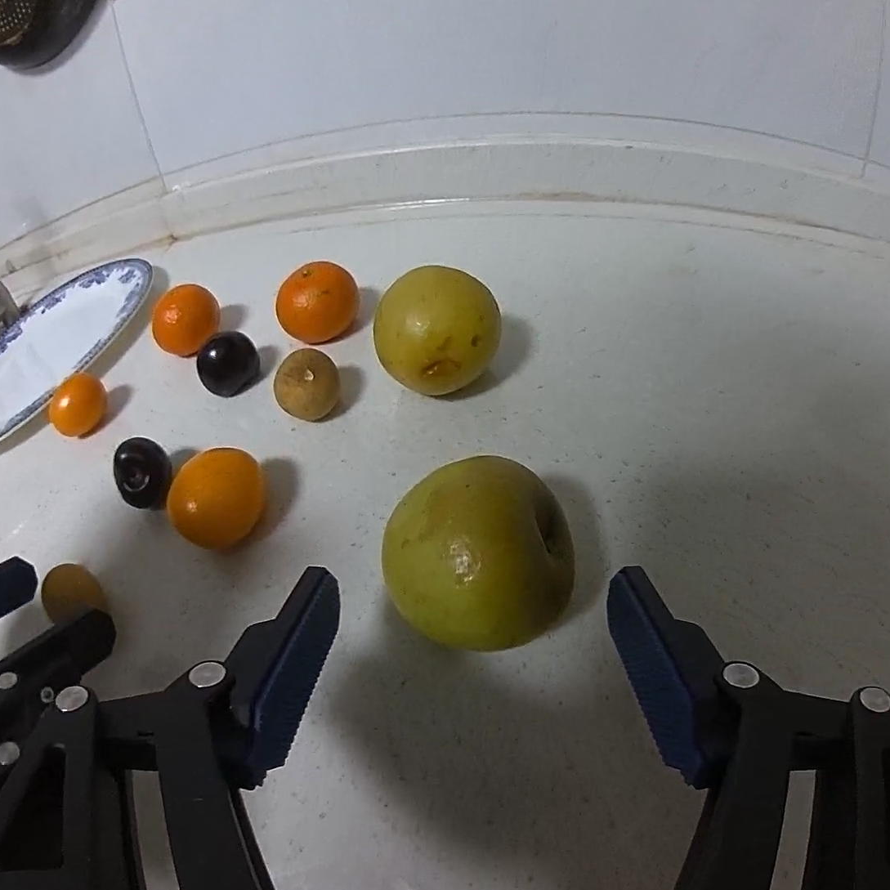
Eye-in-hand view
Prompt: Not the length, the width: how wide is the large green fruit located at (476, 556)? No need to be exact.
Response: approximately 5 cm

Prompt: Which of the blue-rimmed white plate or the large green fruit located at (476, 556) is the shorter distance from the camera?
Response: the large green fruit

